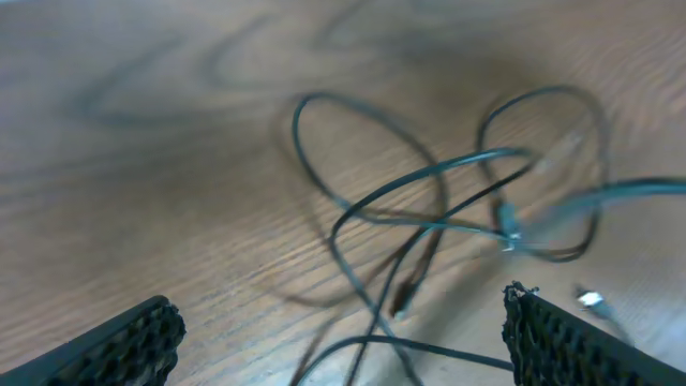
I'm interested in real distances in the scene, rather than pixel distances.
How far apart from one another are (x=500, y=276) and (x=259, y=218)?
0.689ft

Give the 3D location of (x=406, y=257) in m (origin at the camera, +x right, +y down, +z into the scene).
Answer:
(0.049, 0.051, 0.279)

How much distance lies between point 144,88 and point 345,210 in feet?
0.568

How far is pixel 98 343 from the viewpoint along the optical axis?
67 millimetres

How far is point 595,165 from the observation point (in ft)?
1.255

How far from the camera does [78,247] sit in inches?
8.31

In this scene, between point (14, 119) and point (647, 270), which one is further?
point (647, 270)

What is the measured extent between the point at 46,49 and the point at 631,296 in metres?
0.543

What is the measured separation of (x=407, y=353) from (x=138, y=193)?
0.724 ft

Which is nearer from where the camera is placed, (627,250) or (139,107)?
(139,107)

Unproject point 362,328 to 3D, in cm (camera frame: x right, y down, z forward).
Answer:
(1.2, 9.8, 25.2)

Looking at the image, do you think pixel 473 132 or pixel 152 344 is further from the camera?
pixel 473 132

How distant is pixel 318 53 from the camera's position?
0.307 meters

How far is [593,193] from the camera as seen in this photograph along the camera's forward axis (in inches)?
14.53

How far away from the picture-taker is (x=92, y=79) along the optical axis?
241mm

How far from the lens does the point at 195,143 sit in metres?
0.251

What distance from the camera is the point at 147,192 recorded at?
0.232 m
